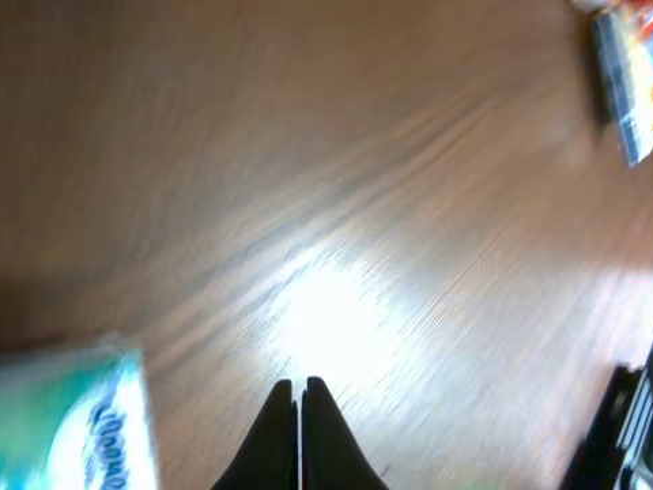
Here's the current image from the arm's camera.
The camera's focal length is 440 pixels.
> What's the extra depth of the point at (x=313, y=281) beyond the point at (x=211, y=462)? Answer in inches.
From the viewpoint, the point at (x=313, y=281) is farther than the point at (x=211, y=462) by approximately 1.3 in.
> Of the point at (x=596, y=25) and the point at (x=625, y=391), which is a longer way from the camera?
Measured from the camera, the farther of the point at (x=596, y=25) and the point at (x=625, y=391) is the point at (x=625, y=391).
> Now determine: the point at (x=146, y=225) or the point at (x=350, y=217), which is farther from the camera?
Comparing how far the point at (x=146, y=225) and the point at (x=350, y=217) are from the camera, the farther is the point at (x=350, y=217).
> Has the point at (x=608, y=165) got more than 40 in of space between it and the camera? (Y/N)
N.
